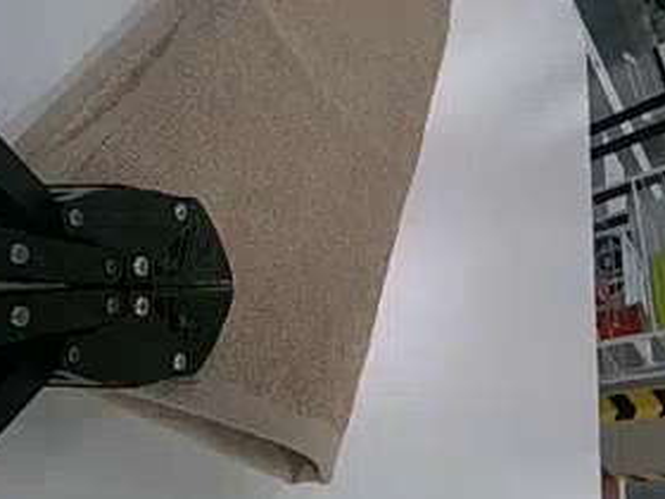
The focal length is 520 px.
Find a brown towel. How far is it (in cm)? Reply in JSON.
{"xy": [248, 108], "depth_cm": 23.7}
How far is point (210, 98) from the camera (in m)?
0.221
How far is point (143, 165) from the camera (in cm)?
19.3
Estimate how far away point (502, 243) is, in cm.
46.4
